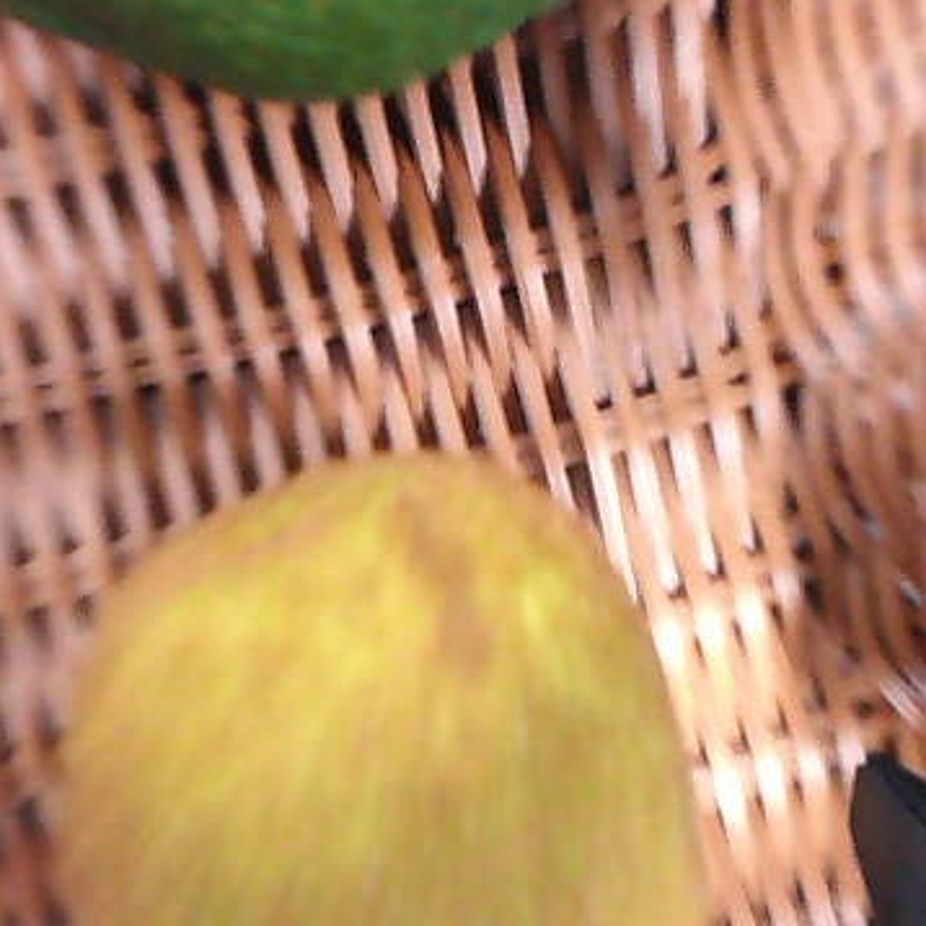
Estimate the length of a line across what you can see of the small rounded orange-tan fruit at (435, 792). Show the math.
Actual size ≈ 5.6 cm
Edge pixels: (50, 792), (691, 792)
Apparent size = 691 - 50 = 641 px
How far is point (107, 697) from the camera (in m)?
0.10
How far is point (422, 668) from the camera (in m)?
0.09
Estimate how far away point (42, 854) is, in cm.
14.1
